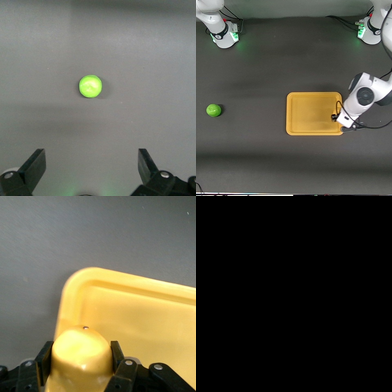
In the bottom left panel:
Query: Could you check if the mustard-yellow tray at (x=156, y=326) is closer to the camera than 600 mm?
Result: yes
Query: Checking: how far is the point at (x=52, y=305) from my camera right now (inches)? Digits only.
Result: 8.4
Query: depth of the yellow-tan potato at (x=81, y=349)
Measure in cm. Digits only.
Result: 13.2
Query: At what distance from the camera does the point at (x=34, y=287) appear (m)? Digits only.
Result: 0.209
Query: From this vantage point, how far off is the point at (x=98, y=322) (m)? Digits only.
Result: 0.219
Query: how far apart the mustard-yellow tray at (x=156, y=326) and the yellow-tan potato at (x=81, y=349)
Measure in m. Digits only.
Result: 0.138
